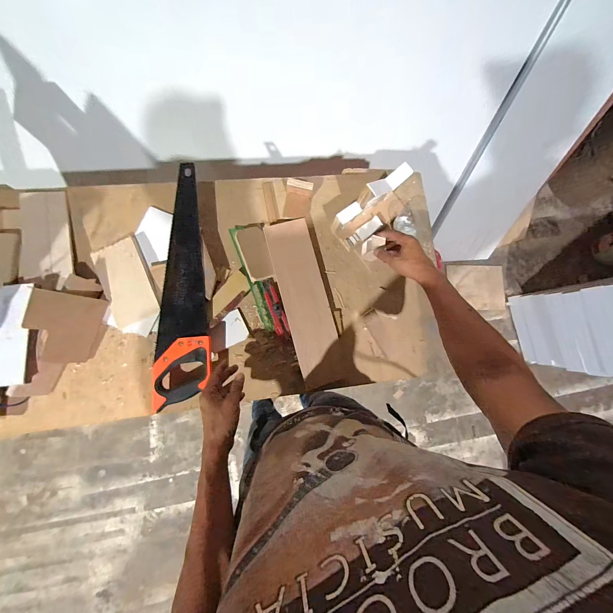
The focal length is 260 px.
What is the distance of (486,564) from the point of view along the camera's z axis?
0.525 feet

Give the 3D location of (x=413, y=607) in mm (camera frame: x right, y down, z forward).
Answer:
(63, 178, 156)

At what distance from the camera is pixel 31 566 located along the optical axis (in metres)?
1.19

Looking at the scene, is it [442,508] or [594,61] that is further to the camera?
[594,61]

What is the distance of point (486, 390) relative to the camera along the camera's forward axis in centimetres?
35.4

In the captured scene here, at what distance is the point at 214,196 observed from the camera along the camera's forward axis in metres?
0.64

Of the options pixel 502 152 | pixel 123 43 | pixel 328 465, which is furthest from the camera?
pixel 502 152

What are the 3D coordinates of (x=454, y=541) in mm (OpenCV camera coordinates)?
(99, 157, 176)

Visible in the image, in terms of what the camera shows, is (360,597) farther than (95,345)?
No

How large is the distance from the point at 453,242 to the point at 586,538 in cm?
163.1

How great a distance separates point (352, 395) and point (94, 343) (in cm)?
113.7

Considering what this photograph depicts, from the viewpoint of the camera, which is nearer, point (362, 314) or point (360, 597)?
point (360, 597)

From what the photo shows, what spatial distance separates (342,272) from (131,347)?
50.4 centimetres

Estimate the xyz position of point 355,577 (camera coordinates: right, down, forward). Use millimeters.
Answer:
(34, 190, 185)

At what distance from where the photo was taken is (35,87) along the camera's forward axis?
0.69m

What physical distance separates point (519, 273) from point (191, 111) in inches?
71.87

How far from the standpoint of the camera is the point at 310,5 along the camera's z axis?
83.3 cm

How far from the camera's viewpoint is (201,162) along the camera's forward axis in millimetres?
932

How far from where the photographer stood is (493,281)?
1.52 metres

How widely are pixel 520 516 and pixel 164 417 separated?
1.40 meters

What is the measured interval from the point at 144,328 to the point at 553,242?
2212 millimetres

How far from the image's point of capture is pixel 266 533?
0.26m

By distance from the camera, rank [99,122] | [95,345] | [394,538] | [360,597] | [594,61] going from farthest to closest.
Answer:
[594,61] → [99,122] → [95,345] → [394,538] → [360,597]
